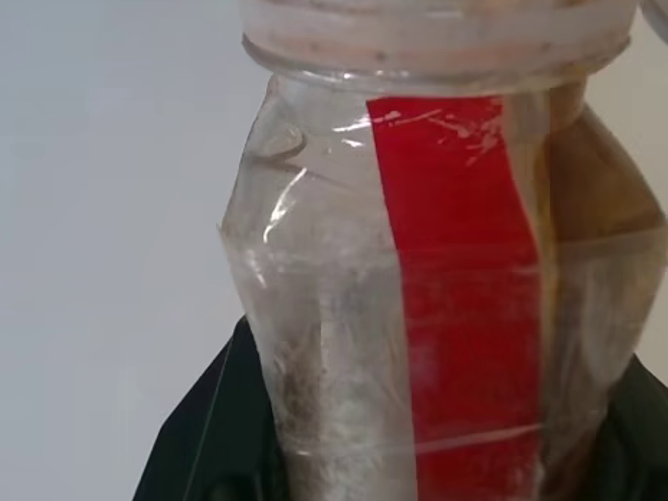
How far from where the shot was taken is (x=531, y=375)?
0.059m

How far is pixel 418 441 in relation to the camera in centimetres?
6.0

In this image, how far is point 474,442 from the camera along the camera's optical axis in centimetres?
6.0

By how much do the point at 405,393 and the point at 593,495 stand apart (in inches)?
1.07

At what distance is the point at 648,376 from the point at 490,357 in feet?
0.081

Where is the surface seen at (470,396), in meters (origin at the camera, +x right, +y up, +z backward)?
(0.014, -0.015, -0.059)

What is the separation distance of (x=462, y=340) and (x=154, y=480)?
36 mm

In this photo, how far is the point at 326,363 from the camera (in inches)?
2.41

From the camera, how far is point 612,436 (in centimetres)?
6.2

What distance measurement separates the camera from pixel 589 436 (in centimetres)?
6.4

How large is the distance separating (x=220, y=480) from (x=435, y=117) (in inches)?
1.71

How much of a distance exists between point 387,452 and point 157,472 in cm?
2.5

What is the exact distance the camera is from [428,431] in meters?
0.060

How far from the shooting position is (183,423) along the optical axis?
2.63 inches

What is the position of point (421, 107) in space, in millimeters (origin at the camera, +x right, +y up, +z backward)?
(9, 15, -58)

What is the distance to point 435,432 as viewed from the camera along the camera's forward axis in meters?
0.060

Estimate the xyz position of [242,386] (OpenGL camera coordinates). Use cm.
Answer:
(-1.1, -1.6, -6.8)

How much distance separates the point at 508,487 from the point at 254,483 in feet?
0.091
